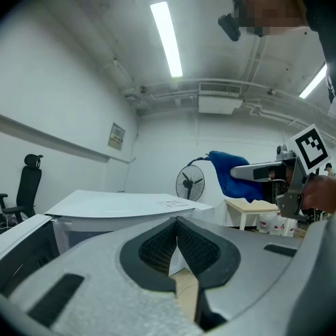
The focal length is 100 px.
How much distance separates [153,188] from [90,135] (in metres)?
1.773

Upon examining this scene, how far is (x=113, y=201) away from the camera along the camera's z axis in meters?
0.263

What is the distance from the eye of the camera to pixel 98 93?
1.453m

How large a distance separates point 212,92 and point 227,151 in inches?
53.54

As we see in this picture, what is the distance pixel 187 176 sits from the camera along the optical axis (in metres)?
1.919

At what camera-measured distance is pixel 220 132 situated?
2.228 m

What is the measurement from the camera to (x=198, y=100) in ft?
7.240

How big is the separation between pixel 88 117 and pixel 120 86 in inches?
46.02

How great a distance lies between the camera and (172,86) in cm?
193.0

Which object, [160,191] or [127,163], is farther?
[127,163]

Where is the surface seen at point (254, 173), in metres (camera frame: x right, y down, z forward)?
(0.153, 0.010, 0.140)

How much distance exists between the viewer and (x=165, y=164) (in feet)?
8.054

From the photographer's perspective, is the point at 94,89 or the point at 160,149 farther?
the point at 160,149

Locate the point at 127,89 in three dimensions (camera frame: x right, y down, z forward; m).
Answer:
(-0.955, -1.820, 1.883)

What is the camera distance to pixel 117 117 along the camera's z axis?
2.073m

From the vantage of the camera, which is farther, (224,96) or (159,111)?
(159,111)

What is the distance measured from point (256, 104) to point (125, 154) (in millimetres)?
3437
